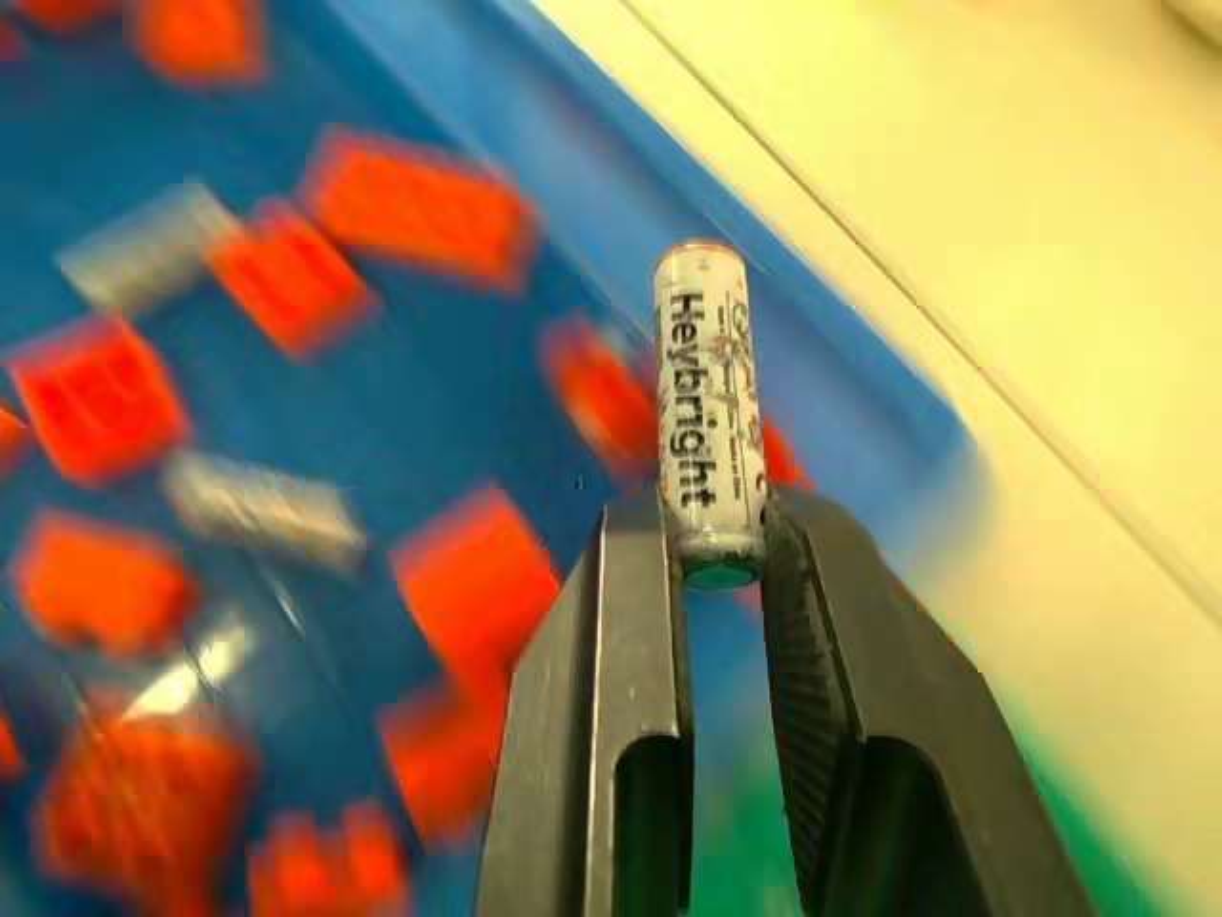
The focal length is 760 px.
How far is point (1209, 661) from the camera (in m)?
0.199
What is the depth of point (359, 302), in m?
0.213
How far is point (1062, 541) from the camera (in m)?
0.208
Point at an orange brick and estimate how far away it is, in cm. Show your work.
Pixel: (287, 276)
Edge pixels: (253, 316), (331, 246)
Apparent size = √((331 − 253)² + (316 − 246)²) = 105 px
True size ≈ 3.0 cm
Distance from the camera = focal length × true size ÷ apparent size = 760 × 3.0 ÷ 105 = 21.7 cm
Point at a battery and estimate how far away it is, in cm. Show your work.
Pixel: (711, 430)
Edge pixels: (659, 417), (758, 415)
Apparent size = √((758 − 659)² + (417 − 415)²) = 99 px
True size ≈ 1.3 cm
Distance from the camera = focal length × true size ÷ apparent size = 760 × 1.3 ÷ 99 = 10.0 cm
